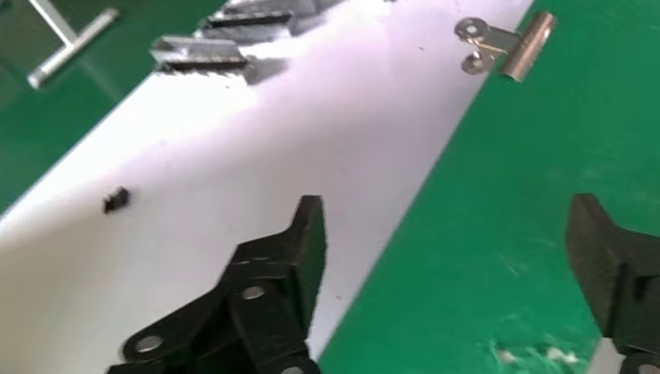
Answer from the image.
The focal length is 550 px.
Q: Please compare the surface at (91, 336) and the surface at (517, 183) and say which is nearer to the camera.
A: Pretty sure it's the surface at (517, 183).
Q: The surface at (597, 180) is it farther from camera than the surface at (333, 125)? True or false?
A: False
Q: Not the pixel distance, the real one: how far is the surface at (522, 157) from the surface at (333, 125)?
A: It comes to 10.7 inches.
